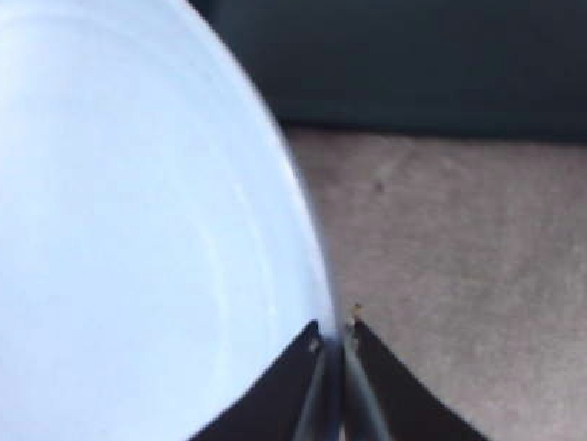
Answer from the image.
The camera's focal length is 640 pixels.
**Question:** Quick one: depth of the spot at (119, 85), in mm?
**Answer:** 159 millimeters

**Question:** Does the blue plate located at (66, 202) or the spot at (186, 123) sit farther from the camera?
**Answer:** The blue plate located at (66, 202)

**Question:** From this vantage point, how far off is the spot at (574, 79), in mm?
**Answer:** 264 millimeters

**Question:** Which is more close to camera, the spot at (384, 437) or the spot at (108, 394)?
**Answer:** The spot at (384, 437)

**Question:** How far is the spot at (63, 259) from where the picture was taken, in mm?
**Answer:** 184 millimeters

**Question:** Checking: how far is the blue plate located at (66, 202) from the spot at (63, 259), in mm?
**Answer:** 17 millimeters

